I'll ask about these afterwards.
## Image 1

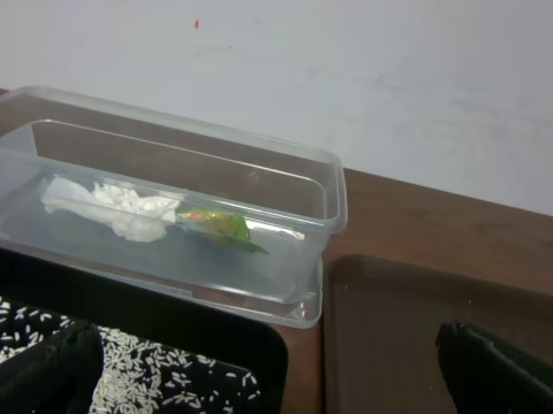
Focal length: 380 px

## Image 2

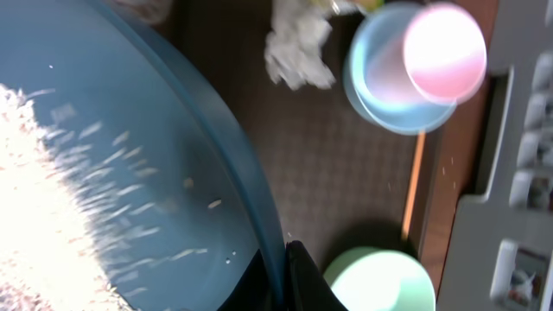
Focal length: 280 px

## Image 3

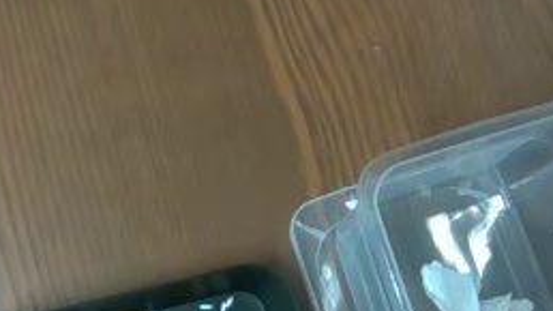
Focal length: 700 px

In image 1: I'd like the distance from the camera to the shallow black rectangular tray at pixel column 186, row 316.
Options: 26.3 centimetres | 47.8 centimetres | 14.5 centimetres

26.3 centimetres

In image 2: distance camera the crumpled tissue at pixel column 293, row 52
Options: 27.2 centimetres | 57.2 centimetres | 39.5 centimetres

27.2 centimetres

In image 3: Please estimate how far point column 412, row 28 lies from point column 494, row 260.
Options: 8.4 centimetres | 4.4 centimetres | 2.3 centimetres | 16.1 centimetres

16.1 centimetres

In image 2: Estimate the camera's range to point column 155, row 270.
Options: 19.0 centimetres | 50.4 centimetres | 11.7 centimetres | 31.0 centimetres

11.7 centimetres

